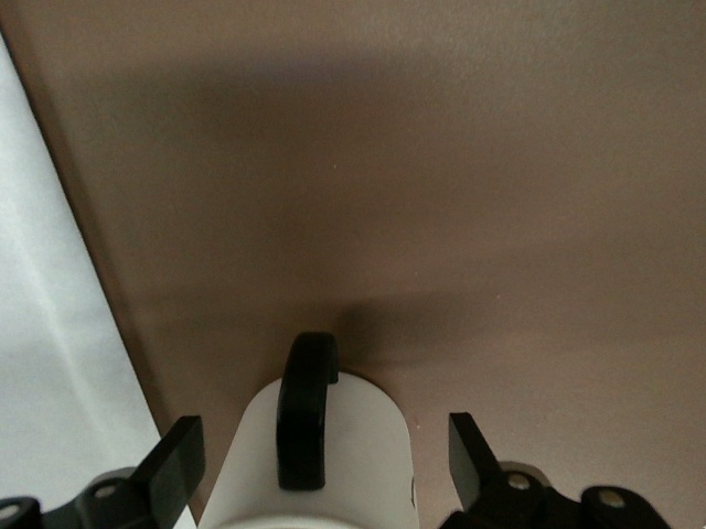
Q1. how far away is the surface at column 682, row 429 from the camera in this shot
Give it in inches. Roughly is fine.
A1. That's 9 in.

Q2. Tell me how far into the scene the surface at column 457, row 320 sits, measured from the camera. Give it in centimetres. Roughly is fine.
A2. Maybe 20 cm.

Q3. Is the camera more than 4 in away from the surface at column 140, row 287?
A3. Yep

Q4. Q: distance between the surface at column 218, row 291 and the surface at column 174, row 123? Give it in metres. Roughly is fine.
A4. It comes to 0.07 m.

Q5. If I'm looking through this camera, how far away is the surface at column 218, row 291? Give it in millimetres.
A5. About 197 mm.

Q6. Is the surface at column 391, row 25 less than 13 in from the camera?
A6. Yep

